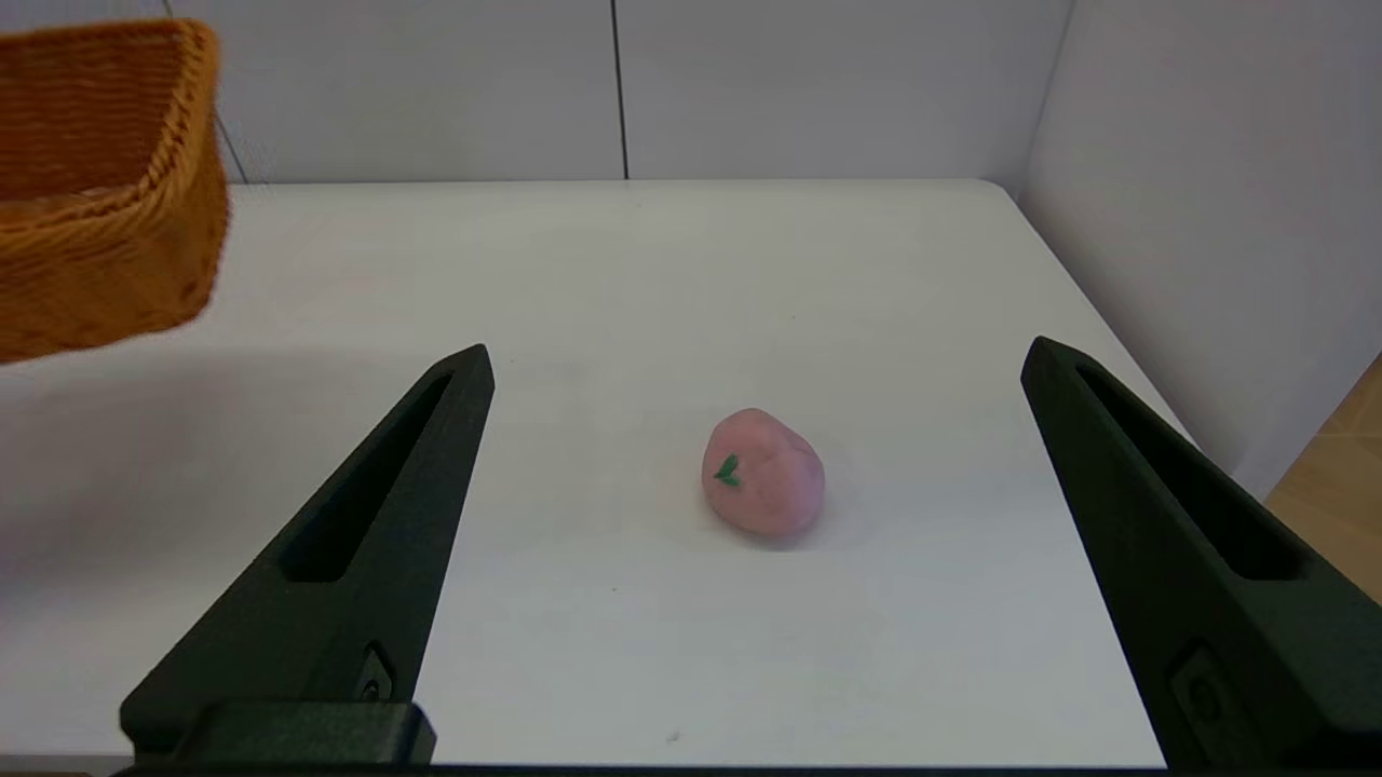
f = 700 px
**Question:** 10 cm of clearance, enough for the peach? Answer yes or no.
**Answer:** yes

